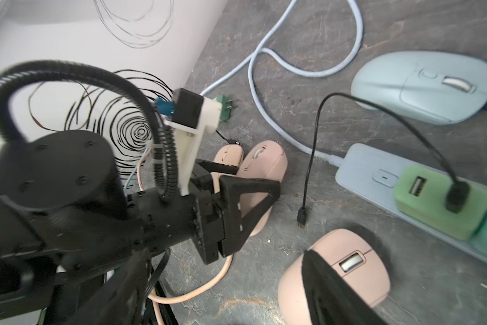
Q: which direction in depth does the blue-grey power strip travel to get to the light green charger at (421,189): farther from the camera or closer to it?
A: Closer
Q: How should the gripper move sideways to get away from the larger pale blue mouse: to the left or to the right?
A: Left
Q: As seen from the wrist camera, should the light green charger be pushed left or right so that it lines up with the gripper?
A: Left
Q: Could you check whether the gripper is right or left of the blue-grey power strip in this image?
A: Left
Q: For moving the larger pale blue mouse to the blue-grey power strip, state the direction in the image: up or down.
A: Down
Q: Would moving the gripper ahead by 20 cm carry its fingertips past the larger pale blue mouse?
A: Yes
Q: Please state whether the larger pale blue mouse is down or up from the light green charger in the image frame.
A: Up
